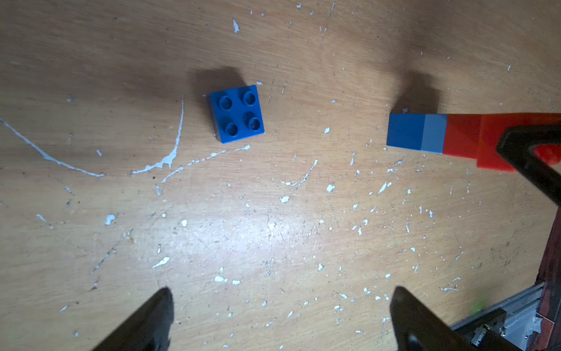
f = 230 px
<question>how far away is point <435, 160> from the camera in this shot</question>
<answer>301 millimetres</answer>
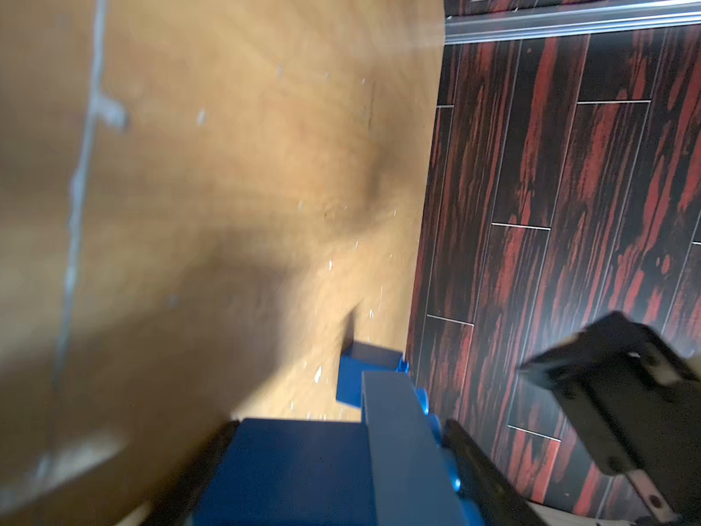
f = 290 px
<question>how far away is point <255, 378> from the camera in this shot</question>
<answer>106 millimetres</answer>
